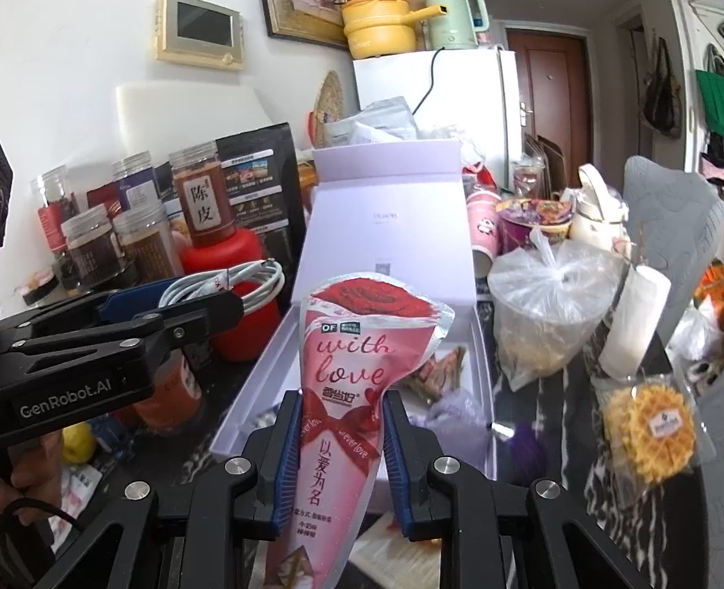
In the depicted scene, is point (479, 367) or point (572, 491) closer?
point (572, 491)

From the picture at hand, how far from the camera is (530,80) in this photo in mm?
2815

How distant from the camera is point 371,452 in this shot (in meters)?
0.104

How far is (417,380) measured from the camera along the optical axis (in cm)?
31.2

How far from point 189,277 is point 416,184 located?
378 millimetres

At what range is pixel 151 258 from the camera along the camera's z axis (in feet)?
0.979

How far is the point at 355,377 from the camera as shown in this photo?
0.392 feet

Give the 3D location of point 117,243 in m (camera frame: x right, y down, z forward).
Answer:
(-0.273, -0.061, 0.307)

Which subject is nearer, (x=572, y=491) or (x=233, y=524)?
(x=233, y=524)

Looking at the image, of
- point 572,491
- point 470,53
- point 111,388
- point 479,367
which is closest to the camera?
point 111,388

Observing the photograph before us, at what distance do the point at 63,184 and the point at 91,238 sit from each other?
116mm

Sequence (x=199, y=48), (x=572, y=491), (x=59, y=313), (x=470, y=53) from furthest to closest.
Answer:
(x=470, y=53), (x=199, y=48), (x=572, y=491), (x=59, y=313)

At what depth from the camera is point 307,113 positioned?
2.807 feet

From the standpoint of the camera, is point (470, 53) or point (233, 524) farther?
point (470, 53)

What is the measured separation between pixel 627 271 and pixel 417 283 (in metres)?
0.260

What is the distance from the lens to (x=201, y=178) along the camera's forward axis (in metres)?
0.328

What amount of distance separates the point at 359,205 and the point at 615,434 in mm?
426

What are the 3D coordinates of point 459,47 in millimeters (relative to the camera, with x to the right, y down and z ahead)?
(303, -745, 797)

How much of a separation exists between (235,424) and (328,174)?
0.393 meters

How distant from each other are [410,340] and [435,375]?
19.2cm

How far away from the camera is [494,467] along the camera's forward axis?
0.199 m

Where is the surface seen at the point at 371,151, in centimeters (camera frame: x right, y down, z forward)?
(1.7, -21.4, 47.9)

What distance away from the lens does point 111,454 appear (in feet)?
0.931
